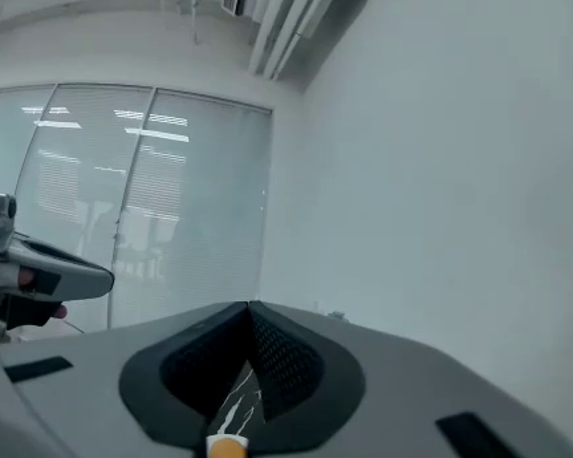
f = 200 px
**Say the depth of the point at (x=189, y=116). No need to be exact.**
about 52 inches

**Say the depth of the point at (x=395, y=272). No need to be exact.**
about 29 inches

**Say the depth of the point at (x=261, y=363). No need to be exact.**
about 4 inches

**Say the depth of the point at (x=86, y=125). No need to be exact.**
about 39 inches

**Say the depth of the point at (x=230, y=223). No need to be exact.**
about 57 inches

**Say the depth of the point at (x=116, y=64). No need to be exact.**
about 40 inches

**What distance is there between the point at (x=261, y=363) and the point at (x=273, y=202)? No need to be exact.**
about 58 inches

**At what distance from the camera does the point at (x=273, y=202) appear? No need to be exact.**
about 60 inches

